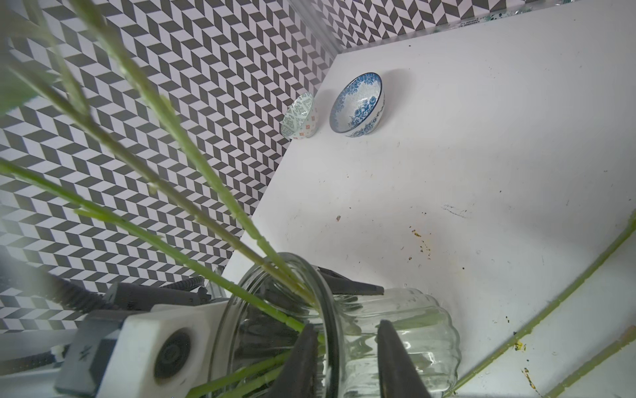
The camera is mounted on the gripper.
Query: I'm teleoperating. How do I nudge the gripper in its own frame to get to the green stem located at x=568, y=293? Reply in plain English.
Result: It's 0.213 m to the right, 0.066 m down and 0.082 m forward in the gripper's frame.
